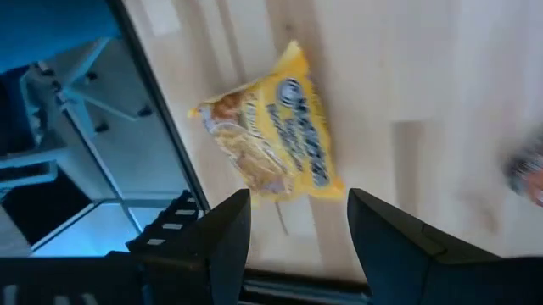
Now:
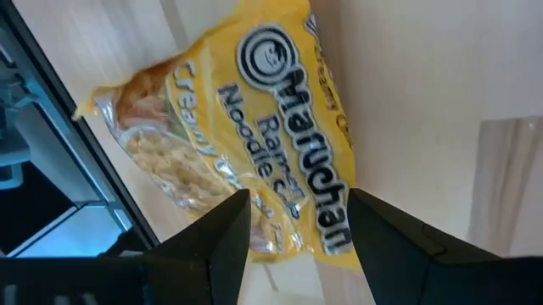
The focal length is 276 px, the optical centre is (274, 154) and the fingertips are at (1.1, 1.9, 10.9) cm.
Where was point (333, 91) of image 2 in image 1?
[319, 106]
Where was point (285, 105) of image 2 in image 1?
[297, 113]
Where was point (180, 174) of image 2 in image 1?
[240, 148]
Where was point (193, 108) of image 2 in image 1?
[253, 113]
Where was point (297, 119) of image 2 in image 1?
[302, 120]
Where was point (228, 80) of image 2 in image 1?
[271, 101]
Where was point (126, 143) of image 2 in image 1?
[214, 131]
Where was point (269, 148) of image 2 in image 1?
[289, 133]
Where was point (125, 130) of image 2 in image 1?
[215, 124]
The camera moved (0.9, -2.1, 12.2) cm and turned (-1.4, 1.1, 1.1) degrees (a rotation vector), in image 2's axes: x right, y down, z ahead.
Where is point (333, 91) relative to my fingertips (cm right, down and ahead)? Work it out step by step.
Same point in image 1: (319, 106)
Lens distortion: small
Corrected for the turn = (319, 106) rotated by (1.4, -1.1, -1.1) degrees = (313, 98)
Shift in x = 313 - 333 = -20 px
Pixels from centre = 313 - 274 = 39 px
Depth = (focal length × move right - pixels from centre × move ahead) / shift = (276 × 0.9 - 39 × 12.2) / (-20) = (248.4 - 475.8) / (-20) = -227.4 / (-20) = 11.4 cm
Right of the camera = (x - centre x) × depth / focal length = (333 - 274) × 11.4 / 276 = 2.4 cm
Down from the camera = (y - centre y) × depth / focal length = (91 - 154) × 11.4 / 276 = -2.6 cm
Offset = (right, down, depth) - fingertips = (2.4, -2.6, 11.4) - (1.1, 1.9, 10.9) = (1.3, -4.5, 0.5) cm
Between the fingers? no
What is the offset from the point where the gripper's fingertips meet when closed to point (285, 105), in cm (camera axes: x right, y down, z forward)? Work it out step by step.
Same point in image 1: (297, 113)
Lens distortion: small
Corrected for the turn = (297, 113) rotated by (1.4, -1.1, -1.1) degrees = (291, 106)
Shift in x = 291 - 285 = 6 px, too small to triangulate
Estimated depth ≈ 10.3 cm
Right of the camera = (x - centre x) × depth / focal length = (285 - 274) × 10.3 / 276 = 0.4 cm
Down from the camera = (y - centre y) × depth / focal length = (105 - 154) × 10.3 / 276 = -1.8 cm
Offset = (right, down, depth) - fingertips = (0.4, -1.8, 10.3) - (1.1, 1.9, 10.9) = (-0.7, -3.7, -0.6) cm
Between the fingers? no
